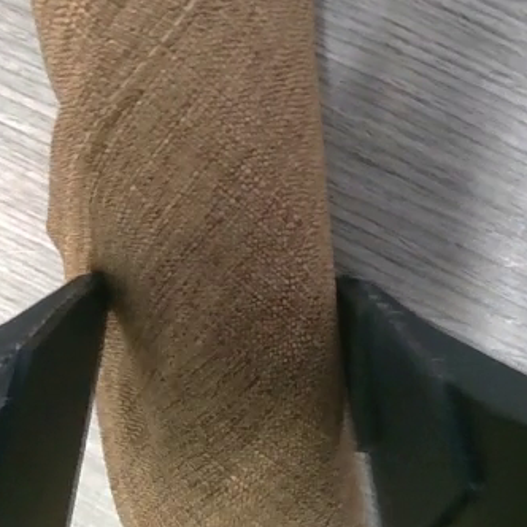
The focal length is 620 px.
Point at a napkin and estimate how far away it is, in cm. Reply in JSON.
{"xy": [184, 127], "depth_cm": 11.2}
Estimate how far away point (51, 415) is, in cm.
10.9
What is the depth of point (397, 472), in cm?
10.7
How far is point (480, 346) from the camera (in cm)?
14.7
